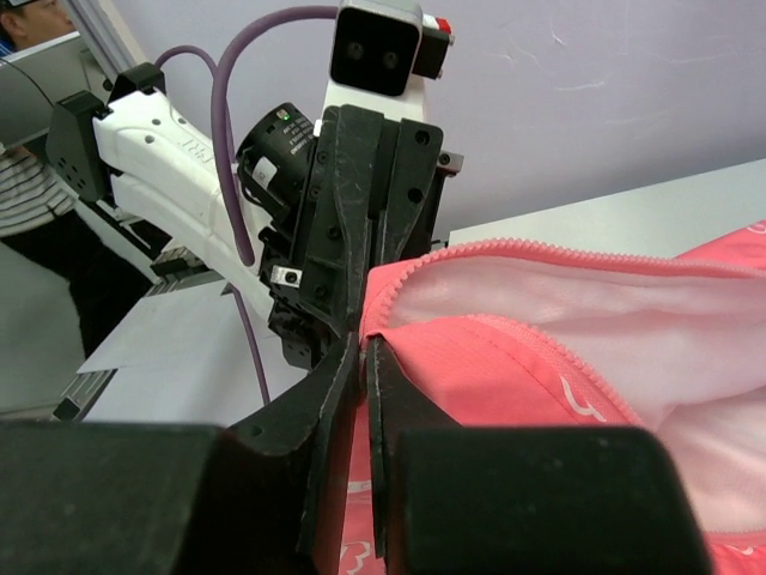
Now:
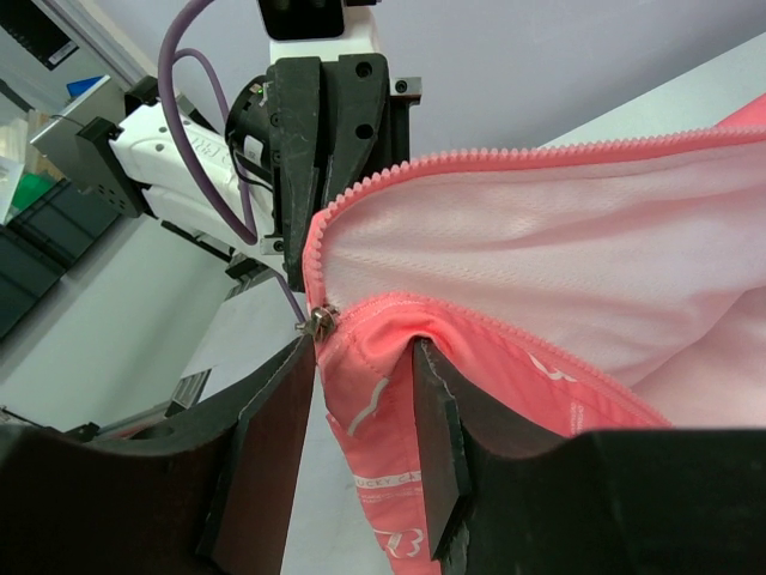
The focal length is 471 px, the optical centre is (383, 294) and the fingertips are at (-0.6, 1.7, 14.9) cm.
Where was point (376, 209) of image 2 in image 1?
[434, 275]
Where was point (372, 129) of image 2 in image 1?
[422, 195]
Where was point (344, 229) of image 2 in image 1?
[405, 289]
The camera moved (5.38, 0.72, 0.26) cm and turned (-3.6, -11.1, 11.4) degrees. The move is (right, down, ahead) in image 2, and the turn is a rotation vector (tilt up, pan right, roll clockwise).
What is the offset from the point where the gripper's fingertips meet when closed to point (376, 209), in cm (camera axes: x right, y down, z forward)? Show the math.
Match in image 1: (434, 275)
Lens distortion: small
Without the rotation = (434, 275) rotated by (3.6, 11.1, -11.4) degrees = (521, 224)
Parallax in x = 521 - 376 = 145 px
Pixels from centre = 521 - 383 = 138 px
Depth = (focal length · move right - pixels from centre · move ahead) / parallax = (471 · 5.38 - 138 · 0.26) / 145 = (2533.98 - 35.88) / 145 = 2498.1 / 145 = 17.2 cm
Right of the camera = (x - centre x) · depth / focal length = (376 - 383) · 17.2 / 471 = -0.3 cm
Down from the camera = (y - centre y) · depth / focal length = (209 - 294) · 17.2 / 471 = -3.1 cm
From the fingertips = (right, down, depth) - fingertips = (-0.3, -3.1, 17.2) - (-0.6, 1.7, 14.9) = (0.3, -4.8, 2.3) cm
Between the fingers? no
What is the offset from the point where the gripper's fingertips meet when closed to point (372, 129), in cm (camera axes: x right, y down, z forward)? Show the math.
Match in image 1: (422, 195)
Lens distortion: small
Without the rotation = (422, 195) rotated by (3.6, 11.1, -11.4) degrees = (493, 145)
Parallax in x = 493 - 372 = 121 px
Pixels from centre = 493 - 383 = 110 px
Depth = (focal length · move right - pixels from centre · move ahead) / parallax = (471 · 5.38 - 110 · 0.26) / 121 = (2533.98 - 28.6) / 121 = 2505.38 / 121 = 20.7 cm
Right of the camera = (x - centre x) · depth / focal length = (372 - 383) · 20.7 / 471 = -0.5 cm
Down from the camera = (y - centre y) · depth / focal length = (129 - 294) · 20.7 / 471 = -7.3 cm
From the fingertips = (right, down, depth) - fingertips = (-0.5, -7.3, 20.7) - (-0.6, 1.7, 14.9) = (0.1, -9.0, 5.8) cm
Between the fingers? no
